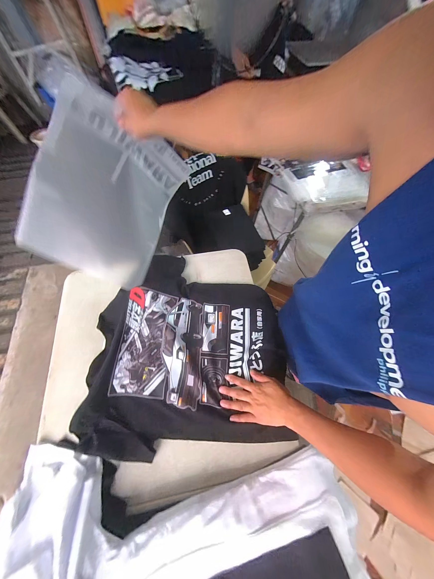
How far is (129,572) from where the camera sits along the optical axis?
305 millimetres

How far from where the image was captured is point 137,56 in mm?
1360

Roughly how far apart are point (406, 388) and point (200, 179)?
0.932 metres

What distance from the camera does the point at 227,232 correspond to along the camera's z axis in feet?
3.040

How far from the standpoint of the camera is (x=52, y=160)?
1.368ft

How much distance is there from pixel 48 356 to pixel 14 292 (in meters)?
0.714

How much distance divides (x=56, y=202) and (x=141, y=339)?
38.8 cm

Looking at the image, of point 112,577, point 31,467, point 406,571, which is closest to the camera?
point 112,577

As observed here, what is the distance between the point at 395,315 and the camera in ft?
0.627

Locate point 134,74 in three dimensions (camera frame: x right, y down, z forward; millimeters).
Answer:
(-493, -1291, 1107)

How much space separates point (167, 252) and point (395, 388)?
1649mm

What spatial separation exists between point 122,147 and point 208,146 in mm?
263

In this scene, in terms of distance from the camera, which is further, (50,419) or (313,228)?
(313,228)

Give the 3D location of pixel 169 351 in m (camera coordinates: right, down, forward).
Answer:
(-0.126, 0.165, 0.492)

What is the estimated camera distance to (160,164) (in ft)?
1.683

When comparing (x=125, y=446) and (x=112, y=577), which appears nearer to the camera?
(x=112, y=577)

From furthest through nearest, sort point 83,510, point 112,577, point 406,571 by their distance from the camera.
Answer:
point 406,571 > point 83,510 > point 112,577

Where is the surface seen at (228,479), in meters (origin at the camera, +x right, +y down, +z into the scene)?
(0.026, 0.425, 0.414)

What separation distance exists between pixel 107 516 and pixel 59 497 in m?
0.104

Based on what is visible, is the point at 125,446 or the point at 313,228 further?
the point at 313,228

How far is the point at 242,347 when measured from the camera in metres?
0.525

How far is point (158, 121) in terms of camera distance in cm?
36.8

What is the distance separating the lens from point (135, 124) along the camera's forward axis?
0.399 m
